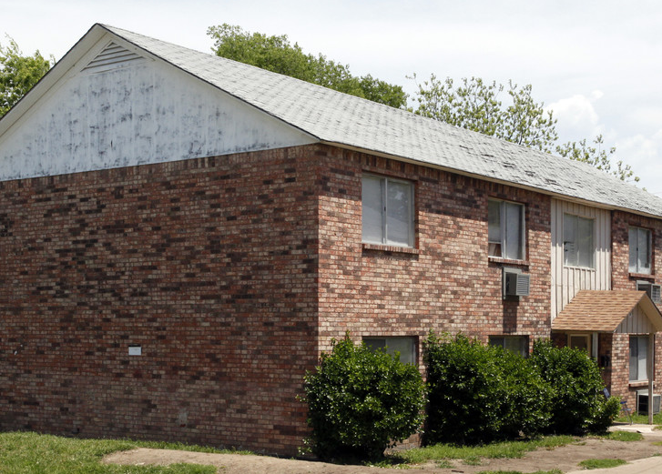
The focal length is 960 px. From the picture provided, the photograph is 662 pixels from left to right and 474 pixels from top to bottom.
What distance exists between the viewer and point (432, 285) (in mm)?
18594

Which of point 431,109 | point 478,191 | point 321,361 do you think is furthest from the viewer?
point 431,109

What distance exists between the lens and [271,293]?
16.7 metres

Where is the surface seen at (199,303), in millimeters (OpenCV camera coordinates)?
(-2399, 1215, 17547)

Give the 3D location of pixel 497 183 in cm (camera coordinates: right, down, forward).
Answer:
(356, -115, 2066)

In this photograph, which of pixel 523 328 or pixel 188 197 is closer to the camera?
pixel 188 197

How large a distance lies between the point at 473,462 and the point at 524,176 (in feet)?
27.7

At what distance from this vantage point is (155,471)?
1415cm

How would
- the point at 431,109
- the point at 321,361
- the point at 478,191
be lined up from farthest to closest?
the point at 431,109 > the point at 478,191 > the point at 321,361

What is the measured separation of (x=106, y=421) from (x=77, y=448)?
8.05ft

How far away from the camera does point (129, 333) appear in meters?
18.4

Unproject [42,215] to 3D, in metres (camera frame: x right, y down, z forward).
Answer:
(-5.95, -0.45, 19.75)

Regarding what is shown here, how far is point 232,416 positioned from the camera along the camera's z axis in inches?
663

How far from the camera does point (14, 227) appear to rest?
66.0 feet

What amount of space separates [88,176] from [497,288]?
346 inches

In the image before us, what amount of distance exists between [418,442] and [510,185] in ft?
20.3

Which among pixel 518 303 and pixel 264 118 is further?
pixel 518 303

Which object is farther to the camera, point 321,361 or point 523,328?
point 523,328

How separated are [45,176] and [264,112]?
5710 millimetres

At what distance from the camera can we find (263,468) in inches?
554

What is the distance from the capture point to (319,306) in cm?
1611

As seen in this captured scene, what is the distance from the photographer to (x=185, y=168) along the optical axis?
58.7 feet

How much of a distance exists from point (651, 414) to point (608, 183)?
28.2 feet
